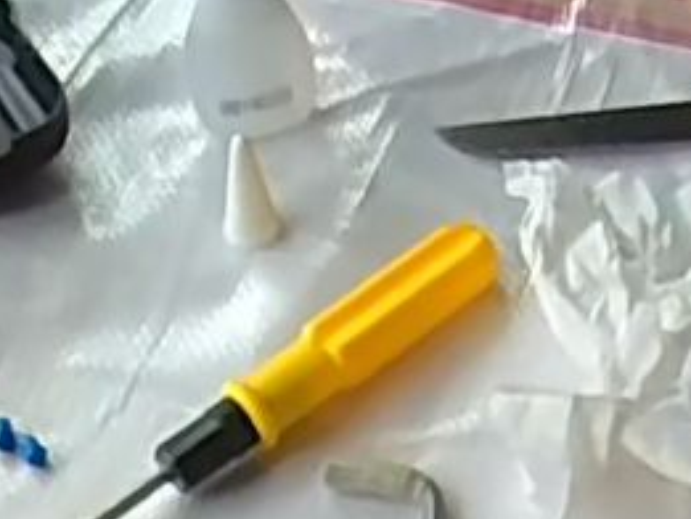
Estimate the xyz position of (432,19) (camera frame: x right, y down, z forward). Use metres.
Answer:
(0.027, -0.074, 0.488)

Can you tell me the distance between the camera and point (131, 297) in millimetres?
422

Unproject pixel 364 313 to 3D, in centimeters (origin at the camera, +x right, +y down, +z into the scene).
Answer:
(0.5, 1.3, 39.1)

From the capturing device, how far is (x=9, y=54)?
1.559 feet

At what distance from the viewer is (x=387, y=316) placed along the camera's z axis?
39.3 centimetres

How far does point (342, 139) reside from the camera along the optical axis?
45.7 centimetres

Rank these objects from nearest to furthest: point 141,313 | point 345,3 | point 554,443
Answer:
point 554,443, point 141,313, point 345,3

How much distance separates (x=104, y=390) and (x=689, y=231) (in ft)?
0.502

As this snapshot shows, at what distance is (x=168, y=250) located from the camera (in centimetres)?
43.0

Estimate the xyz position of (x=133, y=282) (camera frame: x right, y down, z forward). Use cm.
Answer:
(-5.6, 0.6, 42.5)

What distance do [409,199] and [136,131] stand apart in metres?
0.089

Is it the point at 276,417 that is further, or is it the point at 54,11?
the point at 54,11

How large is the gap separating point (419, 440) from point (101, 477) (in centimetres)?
7.6

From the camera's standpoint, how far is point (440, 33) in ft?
1.582

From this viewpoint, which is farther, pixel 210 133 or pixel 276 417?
pixel 210 133

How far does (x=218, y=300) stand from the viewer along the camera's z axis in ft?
1.406

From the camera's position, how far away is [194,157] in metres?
0.464

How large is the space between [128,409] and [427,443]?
7.4 cm

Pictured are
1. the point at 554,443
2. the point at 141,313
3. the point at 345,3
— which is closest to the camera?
the point at 554,443

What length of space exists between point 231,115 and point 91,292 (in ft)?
0.216

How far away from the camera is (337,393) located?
0.390 metres

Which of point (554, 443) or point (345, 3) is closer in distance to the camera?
point (554, 443)

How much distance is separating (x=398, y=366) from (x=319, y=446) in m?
0.031
